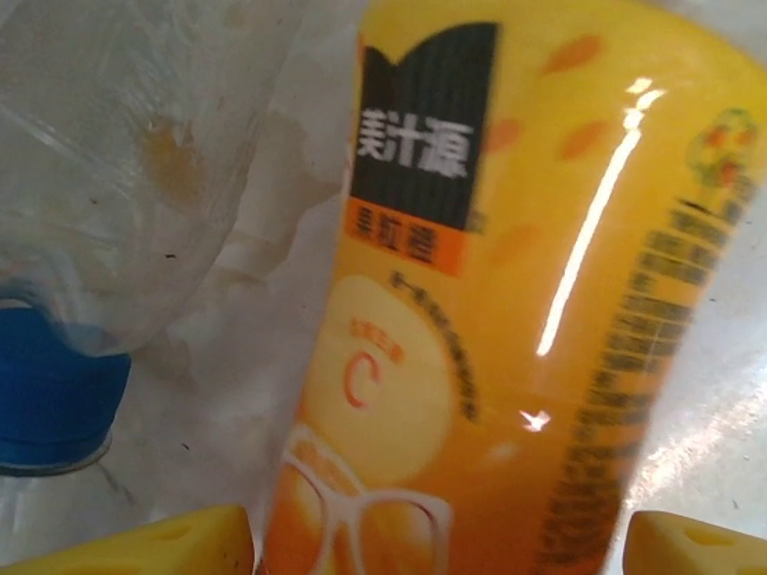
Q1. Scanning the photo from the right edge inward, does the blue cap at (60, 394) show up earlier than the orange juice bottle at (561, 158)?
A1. no

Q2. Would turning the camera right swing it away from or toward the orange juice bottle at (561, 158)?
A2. toward

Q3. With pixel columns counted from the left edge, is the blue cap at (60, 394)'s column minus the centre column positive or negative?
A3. negative

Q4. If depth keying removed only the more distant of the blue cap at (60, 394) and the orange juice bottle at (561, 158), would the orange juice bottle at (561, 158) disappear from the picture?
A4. no

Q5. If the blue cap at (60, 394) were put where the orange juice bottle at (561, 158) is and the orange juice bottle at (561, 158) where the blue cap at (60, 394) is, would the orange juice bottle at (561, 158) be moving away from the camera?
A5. yes

